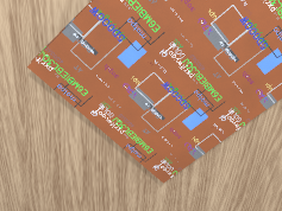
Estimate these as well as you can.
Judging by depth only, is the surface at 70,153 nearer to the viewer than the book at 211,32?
no
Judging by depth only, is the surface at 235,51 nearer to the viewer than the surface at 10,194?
yes
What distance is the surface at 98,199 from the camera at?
0.370 meters
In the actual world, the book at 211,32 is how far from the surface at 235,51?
0.024 meters
